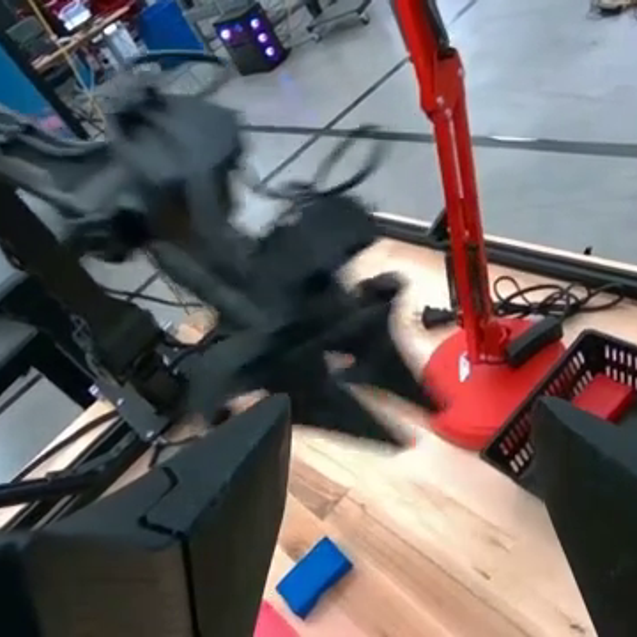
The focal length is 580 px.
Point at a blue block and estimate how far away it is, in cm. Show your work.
Location: (321, 567)
Edges: (288, 604), (339, 548)
Apparent size = sqrt((339 - 288)^2 + (604 - 548)^2) = 76 px
Physical size: about 6.3 cm
Distance = focal length * physical size / apparent size = 580 * 6.3 / 76 = 48.1 cm
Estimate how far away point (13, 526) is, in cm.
70.4
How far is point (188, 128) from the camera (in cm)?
30.6
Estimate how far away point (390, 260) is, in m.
0.795
